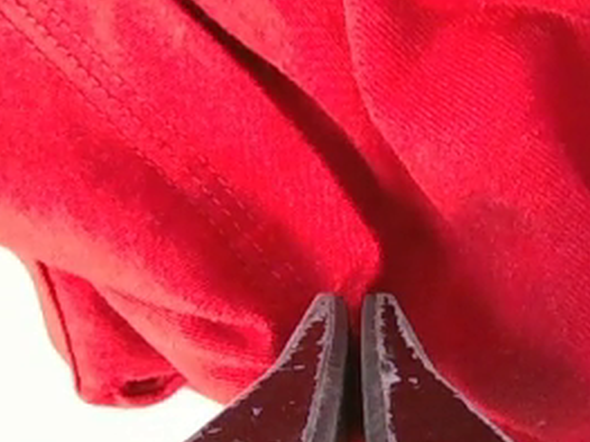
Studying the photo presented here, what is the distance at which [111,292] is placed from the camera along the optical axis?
0.16 meters

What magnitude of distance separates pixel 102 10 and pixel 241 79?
27 mm

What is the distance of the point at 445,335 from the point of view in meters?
0.15

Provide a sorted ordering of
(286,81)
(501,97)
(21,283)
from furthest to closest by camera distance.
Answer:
(21,283)
(286,81)
(501,97)

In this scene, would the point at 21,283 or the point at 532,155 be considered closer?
the point at 532,155

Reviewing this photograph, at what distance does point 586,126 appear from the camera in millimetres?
129

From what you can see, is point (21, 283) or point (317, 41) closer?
point (317, 41)

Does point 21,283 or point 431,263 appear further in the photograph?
point 21,283

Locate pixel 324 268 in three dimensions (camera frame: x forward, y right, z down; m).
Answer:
(0.150, 0.005, 0.008)

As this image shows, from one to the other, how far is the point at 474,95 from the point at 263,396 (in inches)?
2.22

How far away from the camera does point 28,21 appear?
154 mm

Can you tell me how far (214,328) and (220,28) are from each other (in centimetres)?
5.3

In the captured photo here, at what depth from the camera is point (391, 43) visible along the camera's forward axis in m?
0.13

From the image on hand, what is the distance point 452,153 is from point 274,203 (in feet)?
0.11

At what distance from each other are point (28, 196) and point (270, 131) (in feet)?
0.14

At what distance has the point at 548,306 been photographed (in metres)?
0.13

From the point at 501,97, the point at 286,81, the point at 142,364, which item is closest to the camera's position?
the point at 501,97

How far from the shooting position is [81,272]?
154 millimetres

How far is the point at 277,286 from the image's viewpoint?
0.15m

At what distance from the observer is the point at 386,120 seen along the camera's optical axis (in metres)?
0.14

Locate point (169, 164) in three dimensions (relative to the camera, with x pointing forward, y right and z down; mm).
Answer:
(148, -21, -9)

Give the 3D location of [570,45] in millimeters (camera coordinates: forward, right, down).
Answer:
(126, 41, -26)

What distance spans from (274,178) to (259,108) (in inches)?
0.48
